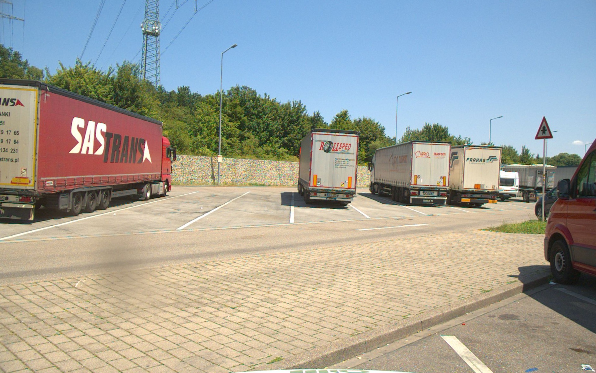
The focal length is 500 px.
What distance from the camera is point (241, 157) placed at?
52682mm

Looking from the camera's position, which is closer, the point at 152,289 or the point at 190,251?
the point at 152,289

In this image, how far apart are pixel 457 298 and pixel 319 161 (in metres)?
20.3

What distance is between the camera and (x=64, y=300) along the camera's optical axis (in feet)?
18.6

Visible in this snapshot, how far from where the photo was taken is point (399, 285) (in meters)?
7.00

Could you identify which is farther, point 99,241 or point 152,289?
point 99,241

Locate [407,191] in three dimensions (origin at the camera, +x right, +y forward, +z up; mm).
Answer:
(6944, 33366, -491)

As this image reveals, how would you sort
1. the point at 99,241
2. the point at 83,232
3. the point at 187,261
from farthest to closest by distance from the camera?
the point at 83,232 > the point at 99,241 > the point at 187,261

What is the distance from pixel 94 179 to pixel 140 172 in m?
5.49

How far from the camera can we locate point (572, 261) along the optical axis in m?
7.83

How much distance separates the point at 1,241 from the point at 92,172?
6.95 metres

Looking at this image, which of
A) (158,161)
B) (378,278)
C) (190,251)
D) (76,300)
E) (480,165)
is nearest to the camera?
(76,300)

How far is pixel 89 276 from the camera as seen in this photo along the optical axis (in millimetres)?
6816

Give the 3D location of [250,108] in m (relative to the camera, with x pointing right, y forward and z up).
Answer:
(-5.91, 56.65, 8.12)

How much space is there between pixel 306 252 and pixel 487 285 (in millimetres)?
3405

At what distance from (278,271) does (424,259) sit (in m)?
3.11

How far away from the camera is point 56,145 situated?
15654 mm

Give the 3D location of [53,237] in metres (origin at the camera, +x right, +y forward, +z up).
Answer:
(-6.42, 12.90, -1.31)

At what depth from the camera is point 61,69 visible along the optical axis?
44.0 meters

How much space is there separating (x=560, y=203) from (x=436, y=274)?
247cm

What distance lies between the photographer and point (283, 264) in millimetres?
8356

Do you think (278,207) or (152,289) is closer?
(152,289)

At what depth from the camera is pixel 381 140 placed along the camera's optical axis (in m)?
73.2
